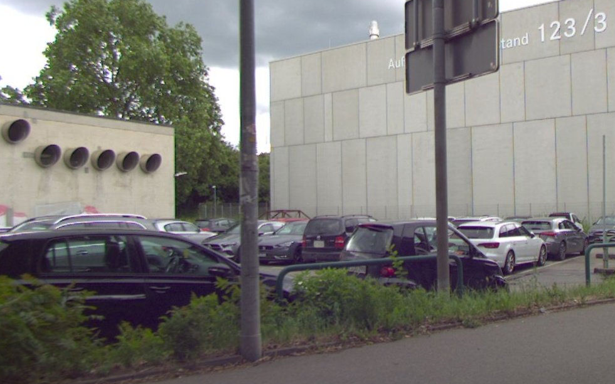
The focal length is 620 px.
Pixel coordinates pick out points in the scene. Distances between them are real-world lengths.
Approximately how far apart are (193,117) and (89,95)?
7519mm

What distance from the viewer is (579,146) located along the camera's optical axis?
138 ft

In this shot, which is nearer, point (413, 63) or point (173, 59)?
point (413, 63)

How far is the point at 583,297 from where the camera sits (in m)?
8.06

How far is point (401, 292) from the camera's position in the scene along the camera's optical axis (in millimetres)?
8712

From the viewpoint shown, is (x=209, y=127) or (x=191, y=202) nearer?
(x=209, y=127)

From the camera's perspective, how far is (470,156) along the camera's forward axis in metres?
47.7

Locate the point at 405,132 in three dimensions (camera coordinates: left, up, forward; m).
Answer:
(-8.34, 4.77, 51.73)

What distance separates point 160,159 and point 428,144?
22.7 meters

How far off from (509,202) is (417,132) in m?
9.87

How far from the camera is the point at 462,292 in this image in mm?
8513

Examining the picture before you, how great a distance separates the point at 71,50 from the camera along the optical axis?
47083 millimetres

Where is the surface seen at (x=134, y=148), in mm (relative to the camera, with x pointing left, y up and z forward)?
(9582, 2370, 36405)

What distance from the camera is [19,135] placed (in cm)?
3149

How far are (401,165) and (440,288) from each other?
147 ft

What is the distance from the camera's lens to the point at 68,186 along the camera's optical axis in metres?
33.3

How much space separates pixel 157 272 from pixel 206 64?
45.6 m

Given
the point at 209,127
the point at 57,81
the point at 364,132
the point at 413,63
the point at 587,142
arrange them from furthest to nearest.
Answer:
the point at 364,132 → the point at 209,127 → the point at 57,81 → the point at 587,142 → the point at 413,63

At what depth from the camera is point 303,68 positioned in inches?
2342

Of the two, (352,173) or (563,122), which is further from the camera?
(352,173)

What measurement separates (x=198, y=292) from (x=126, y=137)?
3043 cm

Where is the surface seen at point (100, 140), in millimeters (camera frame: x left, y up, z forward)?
(10942, 2659, 34776)

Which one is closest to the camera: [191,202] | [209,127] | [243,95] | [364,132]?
[243,95]
